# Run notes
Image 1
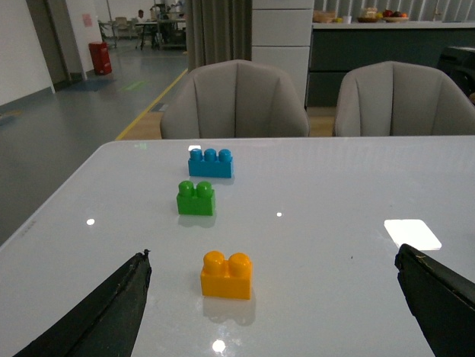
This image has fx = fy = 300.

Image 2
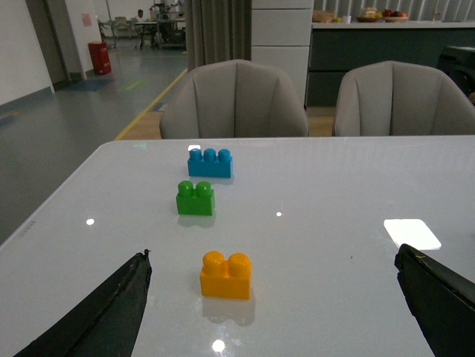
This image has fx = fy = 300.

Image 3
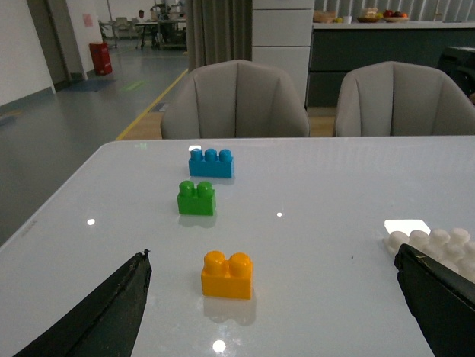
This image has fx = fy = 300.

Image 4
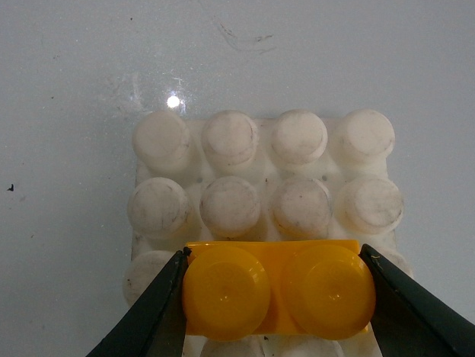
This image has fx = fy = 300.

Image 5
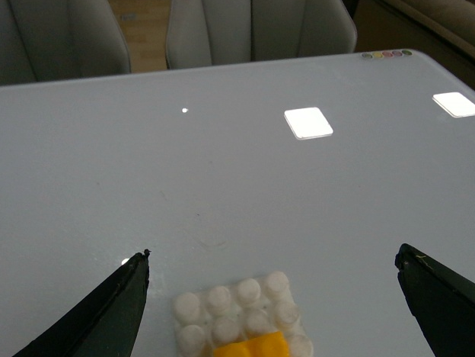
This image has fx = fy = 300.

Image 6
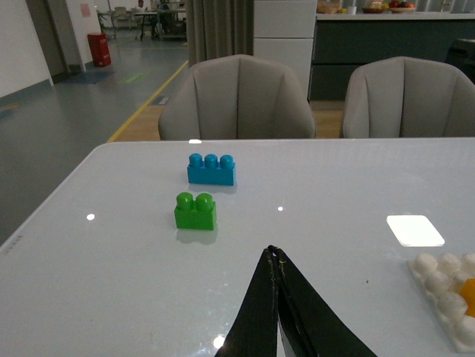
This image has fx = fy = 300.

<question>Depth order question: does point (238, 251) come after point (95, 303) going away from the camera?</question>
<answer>yes</answer>
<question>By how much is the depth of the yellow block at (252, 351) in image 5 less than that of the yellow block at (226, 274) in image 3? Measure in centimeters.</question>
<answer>12.9 cm</answer>
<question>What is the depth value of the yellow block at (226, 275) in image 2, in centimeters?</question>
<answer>37.4 cm</answer>
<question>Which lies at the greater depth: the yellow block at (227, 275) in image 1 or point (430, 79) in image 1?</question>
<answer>point (430, 79) in image 1</answer>
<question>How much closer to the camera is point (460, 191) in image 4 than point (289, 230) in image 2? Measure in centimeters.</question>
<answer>35.2 cm</answer>
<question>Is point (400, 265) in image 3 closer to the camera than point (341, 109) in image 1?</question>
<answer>yes</answer>
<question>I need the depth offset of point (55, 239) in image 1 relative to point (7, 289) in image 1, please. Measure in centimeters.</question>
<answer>9.1 cm</answer>
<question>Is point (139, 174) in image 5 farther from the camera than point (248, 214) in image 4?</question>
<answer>yes</answer>
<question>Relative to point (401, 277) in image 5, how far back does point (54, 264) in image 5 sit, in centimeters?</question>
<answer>25.0 cm</answer>
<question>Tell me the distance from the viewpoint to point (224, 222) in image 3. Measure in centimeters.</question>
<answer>53.8 cm</answer>
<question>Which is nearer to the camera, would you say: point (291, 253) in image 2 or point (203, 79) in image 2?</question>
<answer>point (291, 253) in image 2</answer>
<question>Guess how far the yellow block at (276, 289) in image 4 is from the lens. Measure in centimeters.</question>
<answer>9.1 cm</answer>
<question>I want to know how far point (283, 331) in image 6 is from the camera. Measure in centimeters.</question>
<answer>8.2 cm</answer>
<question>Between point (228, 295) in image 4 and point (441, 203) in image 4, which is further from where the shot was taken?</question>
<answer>point (441, 203) in image 4</answer>
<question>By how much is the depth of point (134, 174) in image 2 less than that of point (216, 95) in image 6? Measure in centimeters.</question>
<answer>30.4 cm</answer>
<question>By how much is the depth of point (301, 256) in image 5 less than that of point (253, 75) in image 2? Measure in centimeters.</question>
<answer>66.9 cm</answer>
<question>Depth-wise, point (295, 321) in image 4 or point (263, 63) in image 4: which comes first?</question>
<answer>point (295, 321) in image 4</answer>
